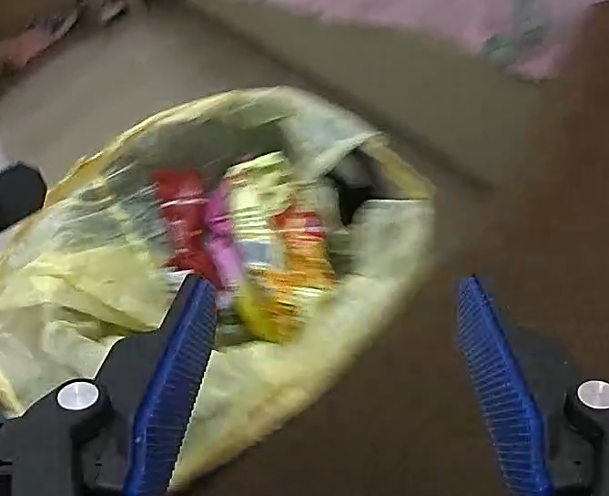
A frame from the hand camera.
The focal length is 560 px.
* **pixel (138, 22) distance from viewpoint (cm):** 158.1
* **pixel (570, 171)-pixel (517, 452) closer to camera:** pixel (517, 452)
* **further back: pixel (593, 293) or pixel (436, 244):** pixel (436, 244)
* **camera range to pixel (380, 286) (cm):** 24.6
